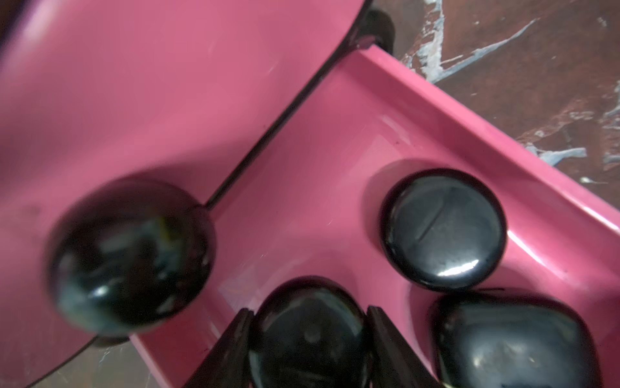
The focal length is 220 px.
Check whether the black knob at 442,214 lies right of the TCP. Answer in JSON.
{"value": true}
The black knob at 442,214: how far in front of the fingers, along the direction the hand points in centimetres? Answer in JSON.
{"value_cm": 1.2}
